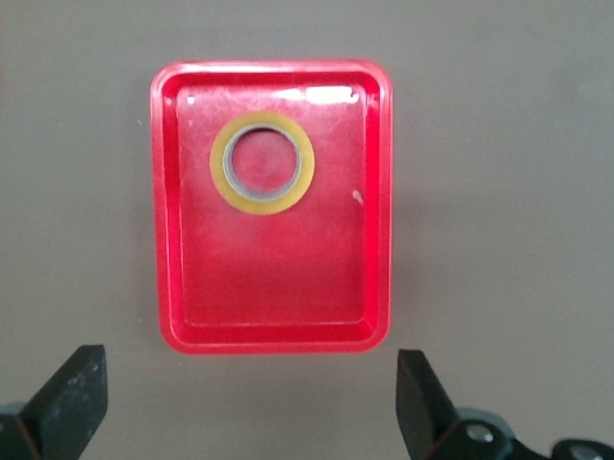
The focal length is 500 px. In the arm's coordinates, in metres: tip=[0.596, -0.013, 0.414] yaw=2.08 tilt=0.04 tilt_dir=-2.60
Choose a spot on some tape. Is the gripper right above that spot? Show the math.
Tape: at (257, 203)
Spot straight below the gripper: (275, 210)
Gap right in the picture ≈ -0.019 m
Gap up in the picture ≈ 0.006 m
Picture right, in the arm's axes = (cos(yaw), sin(yaw)) = (cos(2.08), sin(2.08)) = (-0.487, 0.873)
Picture up, in the arm's axes = (-sin(yaw), cos(yaw)) = (-0.873, -0.487)
Move = gap right · picture right + gap up · picture up = -0.019 · (-0.487, 0.873) + 0.006 · (-0.873, -0.487) = (0.004, -0.020) m
Goal = tip + move = (0.596, -0.013) + (0.004, -0.020) = (0.600, -0.033) m
Length of the move = √(0.004² + (-0.020)²) = 0.02040 m
Lined up (within 0.02 m)? 0.02040 ≥ 0.02, so no
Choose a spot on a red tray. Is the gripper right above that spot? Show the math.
Red tray: at (273, 156)
Spot straight below the gripper: (275, 210)
Gap right in the picture ≈ -0.003 m
Gap up in the picture ≈ 0.057 m
Picture right, in the arm's axes = (cos(yaw), sin(yaw)) = (cos(2.08), sin(2.08)) = (-0.487, 0.873)
Picture up, in the arm's axes = (-sin(yaw), cos(yaw)) = (-0.873, -0.487)
Move = gap right · picture right + gap up · picture up = -0.003 · (-0.487, 0.873) + 0.057 · (-0.873, -0.487) = (-0.048, -0.030) m
Goal = tip + move = (0.596, -0.013) + (-0.048, -0.030) = (0.548, -0.043) m
Length of the move = √((-0.048)² + (-0.030)²) = 0.057 m
Lined up (within 0.02 m)? 0.057 ≥ 0.02, so no
